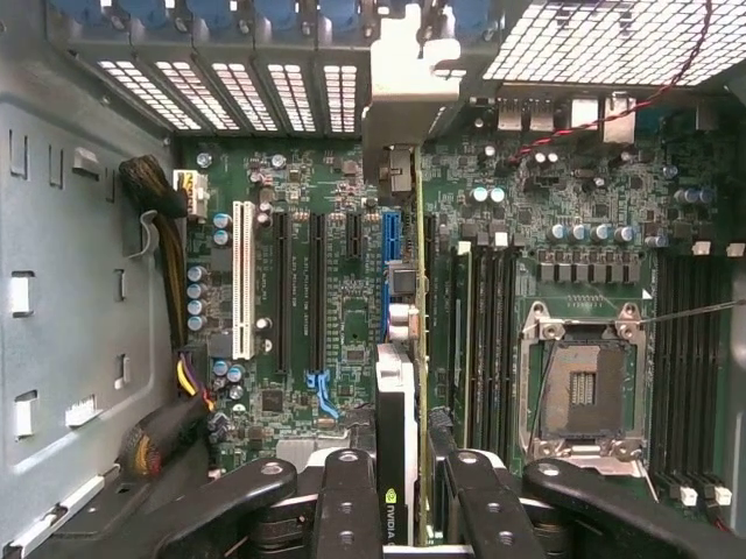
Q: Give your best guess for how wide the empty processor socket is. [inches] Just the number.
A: 1.9
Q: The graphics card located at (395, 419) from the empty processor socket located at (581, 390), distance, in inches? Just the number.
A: 7.3
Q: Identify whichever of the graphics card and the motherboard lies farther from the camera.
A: motherboard
